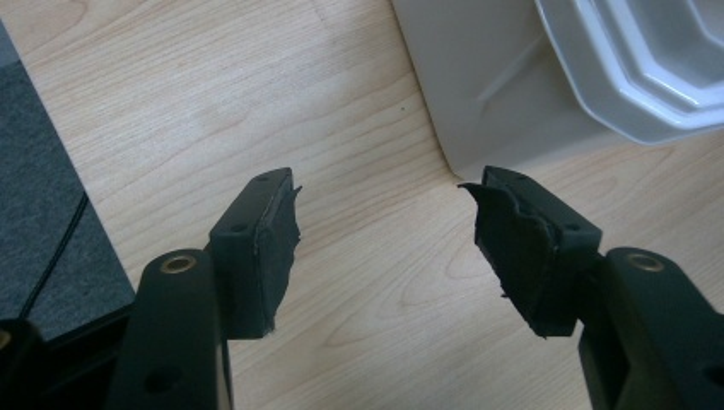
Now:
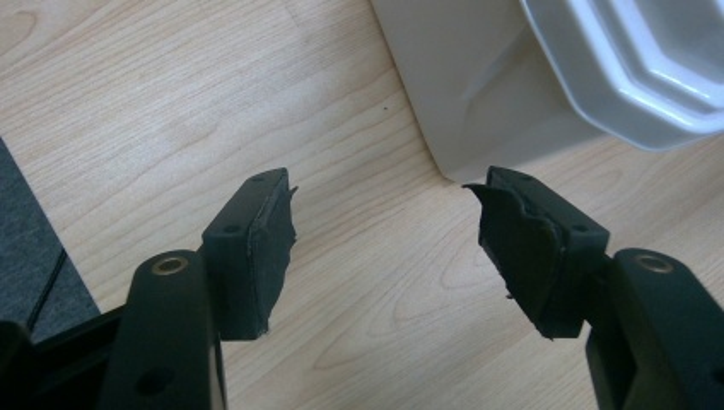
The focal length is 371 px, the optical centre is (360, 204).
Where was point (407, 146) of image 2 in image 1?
[421, 144]
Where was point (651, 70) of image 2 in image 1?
[645, 74]
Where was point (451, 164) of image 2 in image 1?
[462, 162]
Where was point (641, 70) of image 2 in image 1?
[637, 74]
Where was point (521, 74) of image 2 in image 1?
[535, 77]
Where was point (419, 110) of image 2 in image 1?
[435, 111]
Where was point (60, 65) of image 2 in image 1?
[106, 51]
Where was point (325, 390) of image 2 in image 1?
[334, 366]
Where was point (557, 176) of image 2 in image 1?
[558, 181]
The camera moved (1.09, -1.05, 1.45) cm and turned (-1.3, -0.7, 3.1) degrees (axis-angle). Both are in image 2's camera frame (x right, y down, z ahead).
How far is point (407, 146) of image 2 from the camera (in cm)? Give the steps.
Match in image 1: (421, 144)
Lens distortion: small
Without the rotation = (421, 144) rotated by (1.3, 0.7, -3.1) degrees = (422, 132)
Parallax in x = 422 - 407 = 15 px
Pixels from centre = 422 - 360 = 62 px
Depth = (focal length × move right - pixels from centre × move ahead) / parallax = (371 × 1.09 - 62 × 1.45) / 15 = (404.39 - 89.9) / 15 = 314.49 / 15 = 21.0 cm
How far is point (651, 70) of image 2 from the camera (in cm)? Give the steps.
Match in image 1: (645, 74)
Lens distortion: small
Without the rotation = (645, 74) rotated by (1.3, 0.7, -3.1) degrees = (647, 47)
Parallax in y = 47 - 70 = -23 px
Pixels from centre = 47 - 204 = -157 px
Depth = (focal length × move down - pixels from centre × move ahead) / parallax = (371 × (-1.05) - (-157) × 1.45) / (-23) = (-389.55 - (-227.65)) / (-23) = -161.9 / (-23) = 7.0 cm
